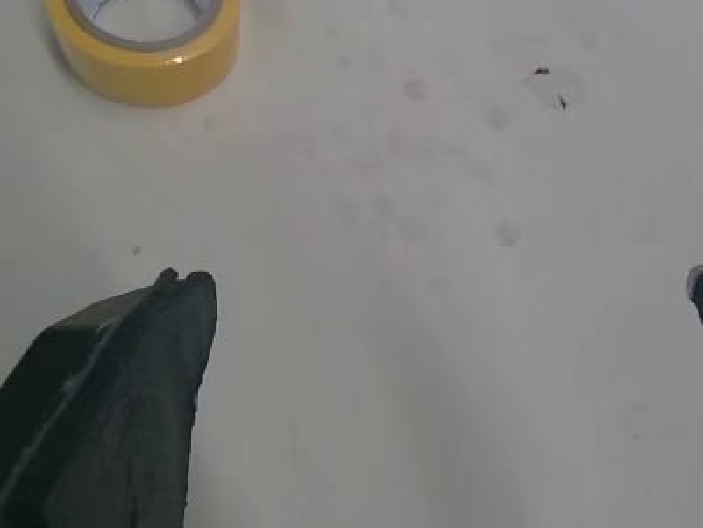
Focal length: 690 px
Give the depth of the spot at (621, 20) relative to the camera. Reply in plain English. That's 216 mm.
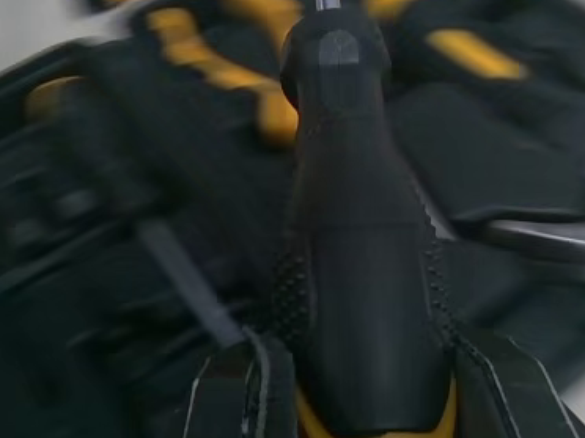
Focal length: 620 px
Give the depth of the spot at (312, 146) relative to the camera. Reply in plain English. That's 110 mm.
